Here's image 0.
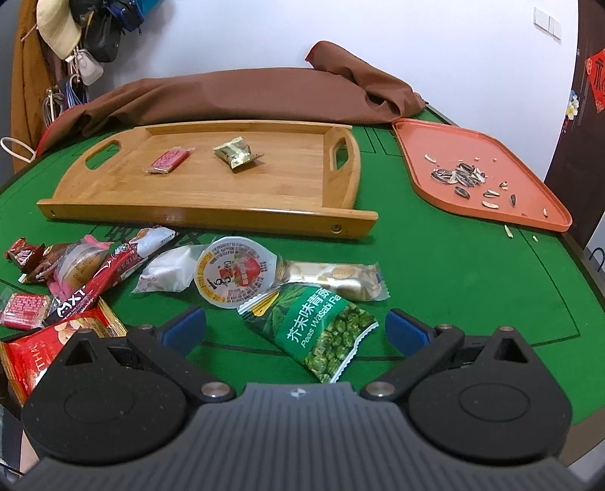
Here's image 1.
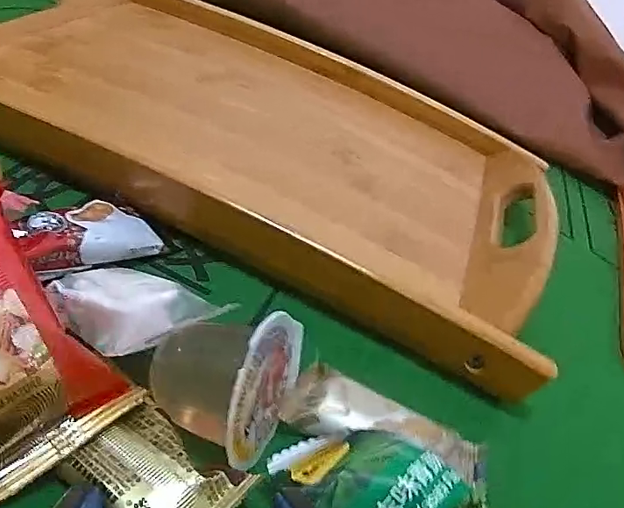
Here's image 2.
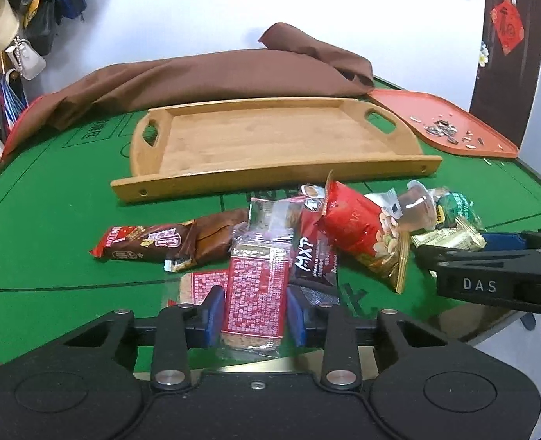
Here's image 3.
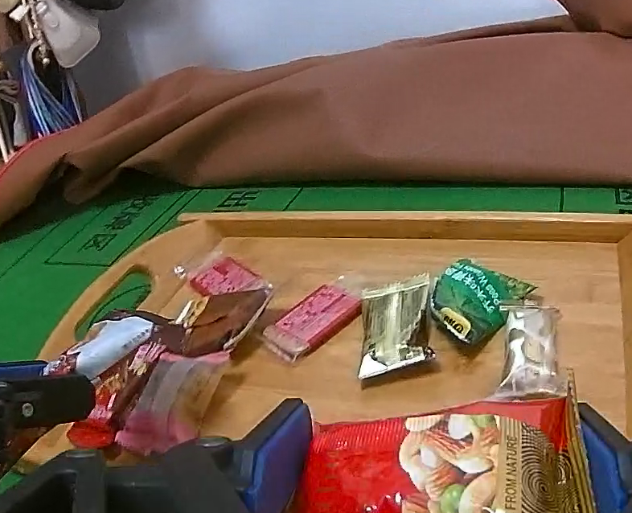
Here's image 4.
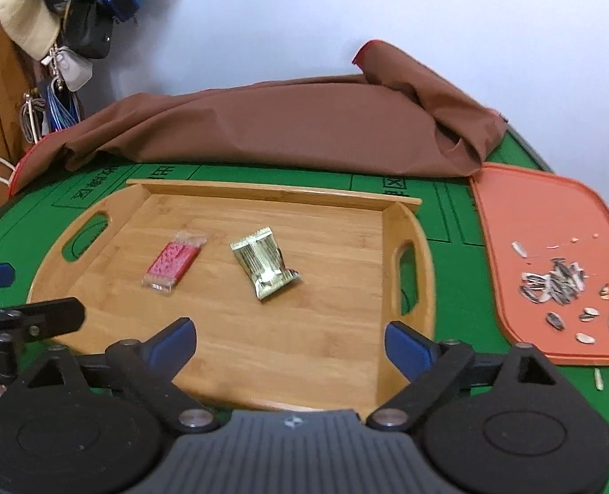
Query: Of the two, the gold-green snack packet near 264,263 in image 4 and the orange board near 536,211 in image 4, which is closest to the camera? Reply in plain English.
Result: The gold-green snack packet is closer.
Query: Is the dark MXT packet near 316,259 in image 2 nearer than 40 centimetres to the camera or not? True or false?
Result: True
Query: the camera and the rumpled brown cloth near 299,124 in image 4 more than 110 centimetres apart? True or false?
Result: False
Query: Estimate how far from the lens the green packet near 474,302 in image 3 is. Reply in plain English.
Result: The depth is 31.0 centimetres.
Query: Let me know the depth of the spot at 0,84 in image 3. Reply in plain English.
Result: Roughly 93.8 centimetres from the viewpoint.
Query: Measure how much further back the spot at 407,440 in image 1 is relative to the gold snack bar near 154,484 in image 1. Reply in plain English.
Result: My estimate is 3.3 centimetres.
